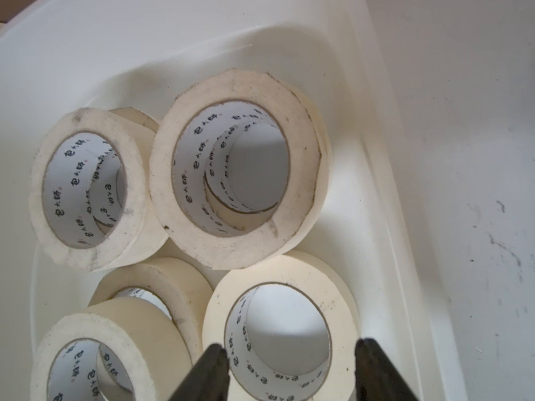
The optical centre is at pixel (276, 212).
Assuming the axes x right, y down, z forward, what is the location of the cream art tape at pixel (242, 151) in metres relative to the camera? (-0.037, -0.047, 0.238)
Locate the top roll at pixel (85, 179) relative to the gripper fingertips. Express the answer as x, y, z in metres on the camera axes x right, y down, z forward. (-0.175, -0.074, 0.140)
